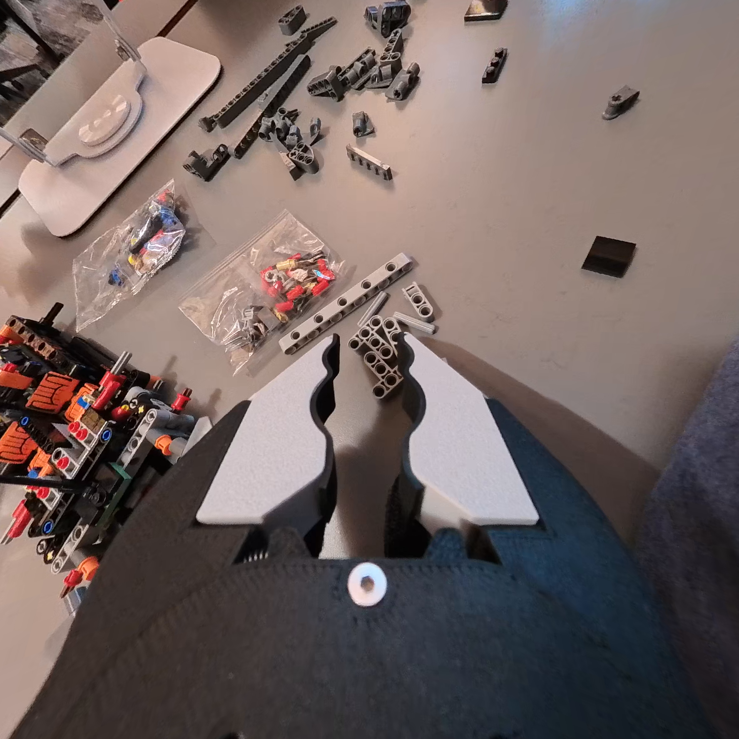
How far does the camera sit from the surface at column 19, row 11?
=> ~241.6 centimeters
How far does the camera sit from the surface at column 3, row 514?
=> ~20.6 centimeters
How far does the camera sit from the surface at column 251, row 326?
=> ~18.0 centimeters
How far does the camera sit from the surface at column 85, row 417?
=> ~16.3 centimeters
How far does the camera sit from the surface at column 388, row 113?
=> ~21.3 centimeters
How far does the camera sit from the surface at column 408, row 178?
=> ~19.2 centimeters
